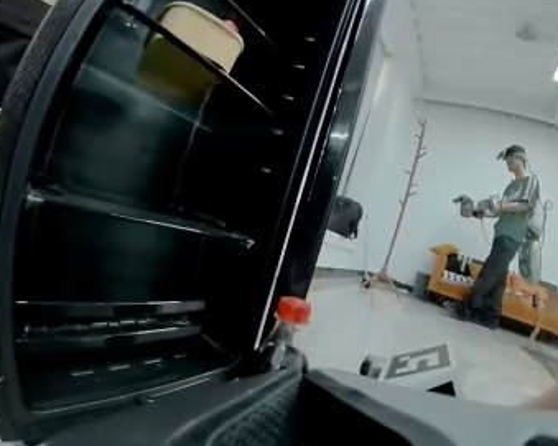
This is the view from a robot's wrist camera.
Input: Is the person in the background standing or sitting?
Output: standing up
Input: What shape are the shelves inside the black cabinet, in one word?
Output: rectangular
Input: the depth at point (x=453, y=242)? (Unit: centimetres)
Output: 269.5 cm
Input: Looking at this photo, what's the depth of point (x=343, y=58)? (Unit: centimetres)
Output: 39.9 cm
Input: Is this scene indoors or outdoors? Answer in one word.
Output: indoors
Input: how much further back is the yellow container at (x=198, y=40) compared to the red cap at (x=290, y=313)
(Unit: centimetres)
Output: 5.9 cm
